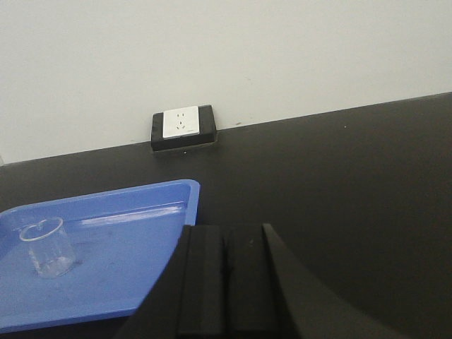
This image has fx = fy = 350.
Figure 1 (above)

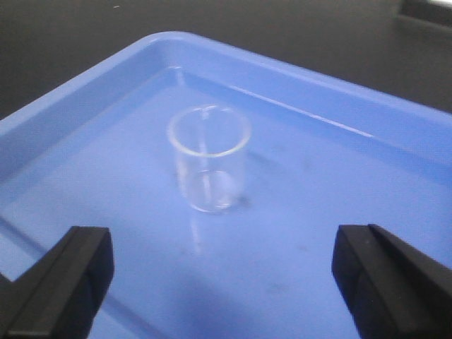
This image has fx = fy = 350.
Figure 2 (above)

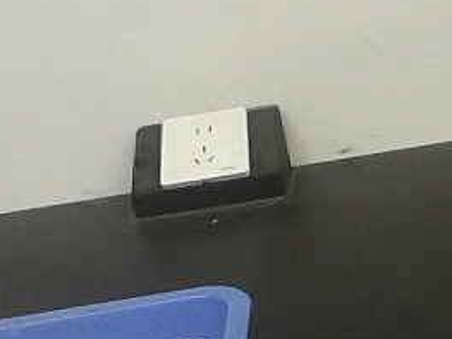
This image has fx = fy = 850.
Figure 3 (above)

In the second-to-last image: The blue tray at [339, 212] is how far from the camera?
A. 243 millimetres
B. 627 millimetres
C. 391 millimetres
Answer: A
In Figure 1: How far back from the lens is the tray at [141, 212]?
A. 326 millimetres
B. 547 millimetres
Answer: B
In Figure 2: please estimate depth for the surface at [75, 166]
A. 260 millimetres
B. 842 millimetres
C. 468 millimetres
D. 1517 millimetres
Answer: A
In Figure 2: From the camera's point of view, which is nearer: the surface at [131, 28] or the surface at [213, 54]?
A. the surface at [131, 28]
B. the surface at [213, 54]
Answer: B
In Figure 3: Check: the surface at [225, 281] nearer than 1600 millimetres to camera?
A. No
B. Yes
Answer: B
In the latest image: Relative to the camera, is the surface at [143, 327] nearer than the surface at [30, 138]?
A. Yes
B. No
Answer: A
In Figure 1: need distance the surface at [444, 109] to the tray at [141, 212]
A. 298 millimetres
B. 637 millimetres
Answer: B
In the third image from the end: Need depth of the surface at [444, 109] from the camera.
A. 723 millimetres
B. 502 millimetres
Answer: A
